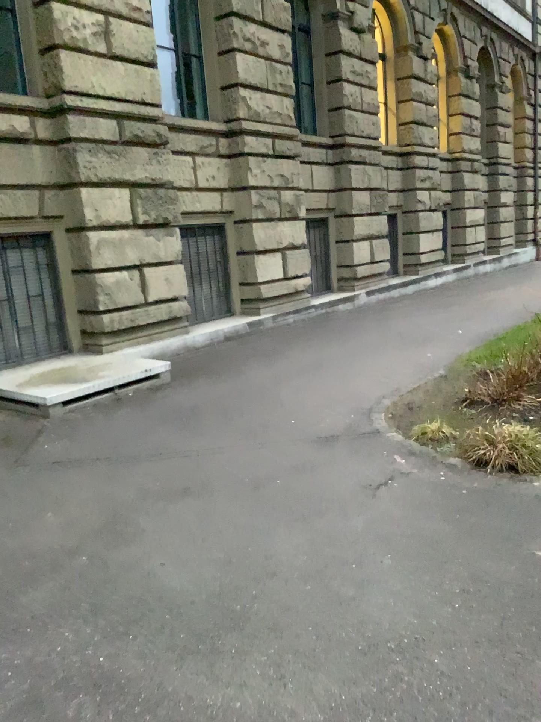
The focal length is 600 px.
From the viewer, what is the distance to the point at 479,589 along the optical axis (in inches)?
99.6

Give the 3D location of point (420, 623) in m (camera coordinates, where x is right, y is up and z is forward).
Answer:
(0.59, -1.06, 2.34)

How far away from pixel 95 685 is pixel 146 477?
6.22 feet

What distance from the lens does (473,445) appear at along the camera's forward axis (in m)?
3.99

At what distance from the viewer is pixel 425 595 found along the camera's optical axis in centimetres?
252

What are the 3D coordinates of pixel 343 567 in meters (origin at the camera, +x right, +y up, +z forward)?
(0.34, -0.99, 2.77)

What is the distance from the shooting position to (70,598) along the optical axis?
2670mm

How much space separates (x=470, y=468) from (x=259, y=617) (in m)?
1.92

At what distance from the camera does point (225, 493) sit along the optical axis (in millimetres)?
3641

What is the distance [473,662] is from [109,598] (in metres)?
1.52

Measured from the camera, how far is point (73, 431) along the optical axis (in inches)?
189

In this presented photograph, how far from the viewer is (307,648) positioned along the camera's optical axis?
2254 millimetres

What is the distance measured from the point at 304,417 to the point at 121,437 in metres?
1.46

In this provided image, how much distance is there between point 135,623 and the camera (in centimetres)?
246

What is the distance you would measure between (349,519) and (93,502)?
1.56 m

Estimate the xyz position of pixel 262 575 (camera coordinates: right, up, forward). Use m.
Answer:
(-0.03, -1.02, 2.75)

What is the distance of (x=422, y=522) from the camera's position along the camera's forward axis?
10.3 ft
